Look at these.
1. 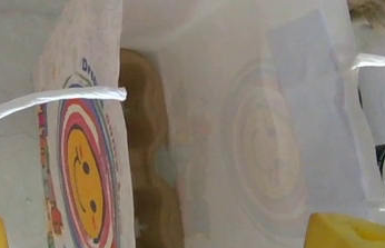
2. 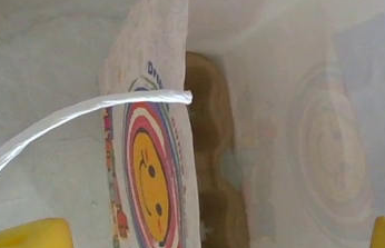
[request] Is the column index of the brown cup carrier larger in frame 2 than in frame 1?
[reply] Yes.
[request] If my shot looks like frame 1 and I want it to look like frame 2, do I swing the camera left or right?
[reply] Left.
